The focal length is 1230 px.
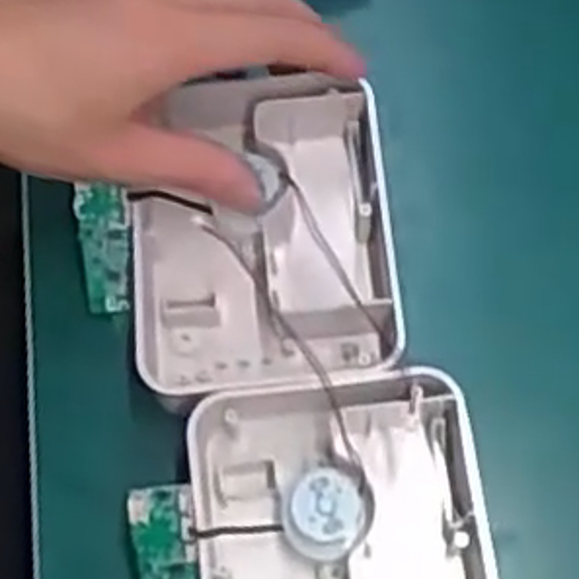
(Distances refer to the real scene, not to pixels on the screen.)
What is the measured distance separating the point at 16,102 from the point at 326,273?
15.2 centimetres

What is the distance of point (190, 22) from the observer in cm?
43.0

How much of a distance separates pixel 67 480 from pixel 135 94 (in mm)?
154

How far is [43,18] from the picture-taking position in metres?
0.422

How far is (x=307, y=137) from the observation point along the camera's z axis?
0.522 meters

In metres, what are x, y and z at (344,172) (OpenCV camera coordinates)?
(0.024, -0.051, 0.532)

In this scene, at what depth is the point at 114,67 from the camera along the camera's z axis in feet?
1.380

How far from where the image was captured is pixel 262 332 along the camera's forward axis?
48.9 centimetres

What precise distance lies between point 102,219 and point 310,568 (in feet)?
0.504

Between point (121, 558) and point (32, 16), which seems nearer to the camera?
point (32, 16)

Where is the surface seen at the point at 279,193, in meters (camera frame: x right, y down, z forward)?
(-0.004, -0.037, 0.475)

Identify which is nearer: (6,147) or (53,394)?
(6,147)

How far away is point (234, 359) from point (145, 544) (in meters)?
0.082

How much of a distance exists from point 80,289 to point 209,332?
55 mm

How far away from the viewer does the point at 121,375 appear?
1.612ft

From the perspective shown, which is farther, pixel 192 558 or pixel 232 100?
pixel 232 100

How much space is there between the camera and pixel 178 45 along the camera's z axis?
0.431 m

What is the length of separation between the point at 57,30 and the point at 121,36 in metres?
0.022

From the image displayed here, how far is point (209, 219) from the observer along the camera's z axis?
1.612ft

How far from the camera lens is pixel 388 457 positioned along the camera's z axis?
0.482 m

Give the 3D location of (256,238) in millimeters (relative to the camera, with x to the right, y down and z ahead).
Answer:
(-13, -20, 485)
